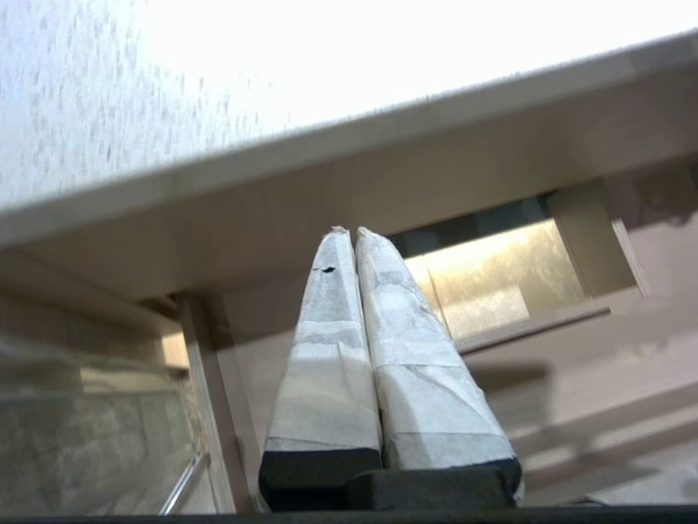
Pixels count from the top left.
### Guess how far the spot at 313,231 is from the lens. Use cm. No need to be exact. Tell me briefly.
The distance from the camera to the spot at 313,231 is 50 centimetres.

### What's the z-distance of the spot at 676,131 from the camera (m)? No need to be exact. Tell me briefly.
The spot at 676,131 sits 0.55 metres from the camera.

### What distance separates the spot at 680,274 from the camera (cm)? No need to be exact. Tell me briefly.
The range from the camera to the spot at 680,274 is 88 centimetres.

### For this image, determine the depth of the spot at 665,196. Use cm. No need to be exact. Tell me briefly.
The distance from the camera to the spot at 665,196 is 91 centimetres.

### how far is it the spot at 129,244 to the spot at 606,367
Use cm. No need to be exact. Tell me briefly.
Going straight from the spot at 129,244 to the spot at 606,367 covers 79 centimetres.

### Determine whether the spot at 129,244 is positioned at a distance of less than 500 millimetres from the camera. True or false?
true

